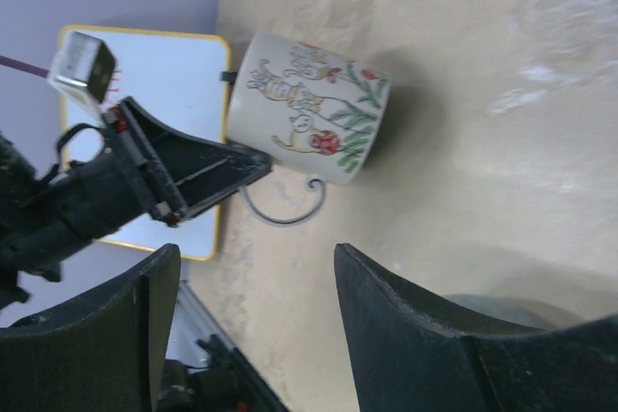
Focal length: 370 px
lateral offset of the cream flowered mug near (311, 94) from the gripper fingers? right 38 millimetres
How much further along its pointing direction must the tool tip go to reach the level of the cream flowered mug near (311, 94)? 157 millimetres
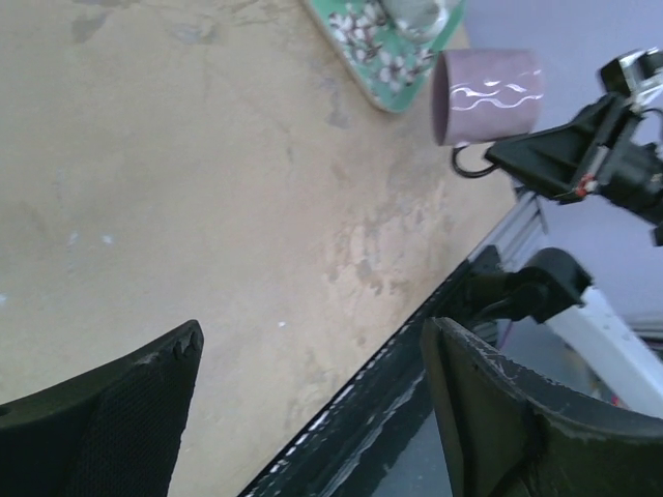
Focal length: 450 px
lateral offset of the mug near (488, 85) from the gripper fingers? right 134 millimetres
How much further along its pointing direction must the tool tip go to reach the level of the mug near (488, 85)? 288 millimetres
